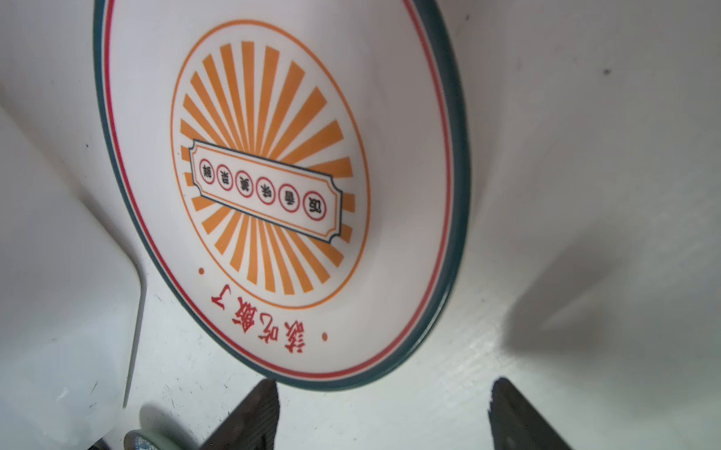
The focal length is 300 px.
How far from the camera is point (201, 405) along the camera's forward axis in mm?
248

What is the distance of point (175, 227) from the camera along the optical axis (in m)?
0.18

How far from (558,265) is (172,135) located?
17.4 cm

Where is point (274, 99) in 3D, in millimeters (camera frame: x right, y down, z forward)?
(-32, -45, 117)

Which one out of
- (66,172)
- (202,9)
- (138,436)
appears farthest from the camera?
(138,436)

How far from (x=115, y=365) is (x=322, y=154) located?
26.2 cm

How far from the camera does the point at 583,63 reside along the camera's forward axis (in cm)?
6.7

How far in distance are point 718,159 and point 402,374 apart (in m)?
0.12

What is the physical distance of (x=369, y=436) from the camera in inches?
6.01

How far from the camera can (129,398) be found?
338 millimetres

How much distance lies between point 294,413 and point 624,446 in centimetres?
15.8

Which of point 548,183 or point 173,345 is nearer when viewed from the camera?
point 548,183

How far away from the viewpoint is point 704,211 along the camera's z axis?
0.207 ft

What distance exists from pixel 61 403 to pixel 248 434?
24.4 centimetres

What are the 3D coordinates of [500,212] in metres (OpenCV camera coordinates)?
(0.042, -0.004, 0.087)

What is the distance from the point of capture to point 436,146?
91mm

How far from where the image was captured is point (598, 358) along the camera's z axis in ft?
0.28

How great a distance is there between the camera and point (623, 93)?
2.54 inches

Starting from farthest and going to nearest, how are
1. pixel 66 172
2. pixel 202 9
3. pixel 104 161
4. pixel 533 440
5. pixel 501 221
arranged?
1. pixel 66 172
2. pixel 104 161
3. pixel 202 9
4. pixel 501 221
5. pixel 533 440

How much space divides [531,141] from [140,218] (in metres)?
0.20

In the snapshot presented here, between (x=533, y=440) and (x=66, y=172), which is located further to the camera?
(x=66, y=172)

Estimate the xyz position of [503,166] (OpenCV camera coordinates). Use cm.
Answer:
(4.1, -1.6, 8.3)

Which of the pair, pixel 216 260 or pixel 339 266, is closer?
pixel 339 266
